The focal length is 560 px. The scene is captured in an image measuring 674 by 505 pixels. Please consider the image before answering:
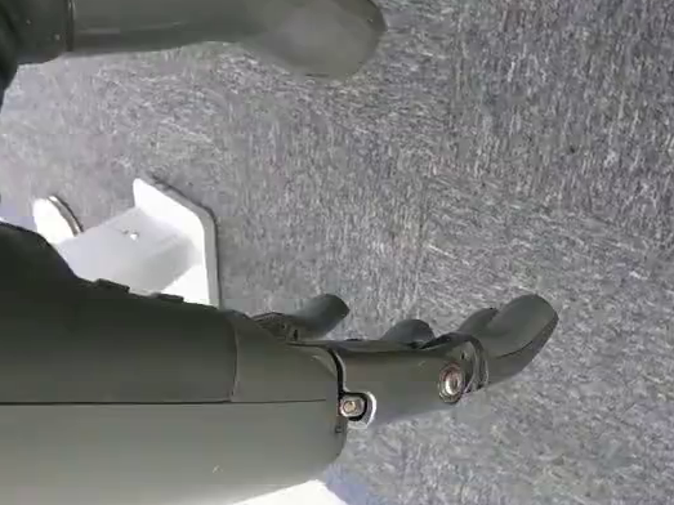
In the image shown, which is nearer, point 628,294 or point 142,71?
point 628,294

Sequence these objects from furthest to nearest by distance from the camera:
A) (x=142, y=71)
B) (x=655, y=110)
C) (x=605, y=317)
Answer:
(x=142, y=71) > (x=605, y=317) > (x=655, y=110)

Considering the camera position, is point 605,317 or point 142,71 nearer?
point 605,317

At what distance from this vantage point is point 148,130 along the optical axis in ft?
3.74

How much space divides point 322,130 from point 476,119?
25.1 centimetres

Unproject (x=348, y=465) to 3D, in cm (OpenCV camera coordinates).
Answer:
(2.3, 38.4, 99.9)

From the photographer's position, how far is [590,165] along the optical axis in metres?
0.53

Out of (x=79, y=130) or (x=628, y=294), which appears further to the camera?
(x=79, y=130)

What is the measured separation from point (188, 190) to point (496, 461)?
73.9 cm

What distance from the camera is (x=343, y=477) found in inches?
40.34

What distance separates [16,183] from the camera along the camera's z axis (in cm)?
182.7

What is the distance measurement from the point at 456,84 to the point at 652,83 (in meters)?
0.21

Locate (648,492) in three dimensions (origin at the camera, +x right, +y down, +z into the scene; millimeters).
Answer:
(357, 276, 595)

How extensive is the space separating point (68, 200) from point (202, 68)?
79.8 cm

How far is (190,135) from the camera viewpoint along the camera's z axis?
40.87 inches

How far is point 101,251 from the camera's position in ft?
3.56

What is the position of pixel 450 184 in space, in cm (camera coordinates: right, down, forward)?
(13.7, -8.1, 66.0)

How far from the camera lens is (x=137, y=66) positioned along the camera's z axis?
1.09m

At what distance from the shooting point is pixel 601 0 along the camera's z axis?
477 mm

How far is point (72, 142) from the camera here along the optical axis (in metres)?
1.42

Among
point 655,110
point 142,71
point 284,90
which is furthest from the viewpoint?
point 142,71

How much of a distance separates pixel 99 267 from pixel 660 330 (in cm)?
91.3

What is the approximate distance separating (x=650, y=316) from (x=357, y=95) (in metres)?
0.44
